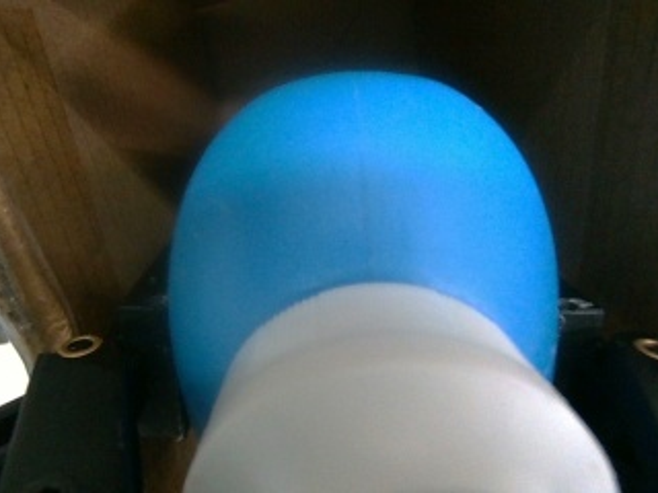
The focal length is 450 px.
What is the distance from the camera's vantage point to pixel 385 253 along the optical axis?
71 mm

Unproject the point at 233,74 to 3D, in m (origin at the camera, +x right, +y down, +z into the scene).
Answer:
(-0.042, -0.076, 0.193)

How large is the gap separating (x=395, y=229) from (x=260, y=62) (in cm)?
15.0

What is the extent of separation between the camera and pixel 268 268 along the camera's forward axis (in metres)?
0.072

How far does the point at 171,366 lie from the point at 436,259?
5.2 cm

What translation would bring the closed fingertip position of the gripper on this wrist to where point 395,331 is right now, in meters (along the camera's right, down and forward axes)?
(0.008, 0.004, -0.055)

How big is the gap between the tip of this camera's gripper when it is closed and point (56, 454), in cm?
7.2

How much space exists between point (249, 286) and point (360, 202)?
0.89 inches

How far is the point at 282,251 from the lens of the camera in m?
0.071

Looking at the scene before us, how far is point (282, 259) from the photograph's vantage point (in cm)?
7.1

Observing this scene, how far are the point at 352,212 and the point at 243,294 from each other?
0.022m

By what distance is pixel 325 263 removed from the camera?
7.0cm

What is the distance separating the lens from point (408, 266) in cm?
7.1

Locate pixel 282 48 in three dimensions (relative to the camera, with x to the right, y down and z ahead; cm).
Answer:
(-2.0, -8.6, 19.2)

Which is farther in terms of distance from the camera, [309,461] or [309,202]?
[309,202]

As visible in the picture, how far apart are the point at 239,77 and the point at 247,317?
151mm

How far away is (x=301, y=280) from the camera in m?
0.071

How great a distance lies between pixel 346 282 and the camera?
71 mm

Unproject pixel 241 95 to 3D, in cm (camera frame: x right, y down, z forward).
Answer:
(-3.9, -6.7, 19.6)

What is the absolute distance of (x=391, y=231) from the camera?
0.232ft
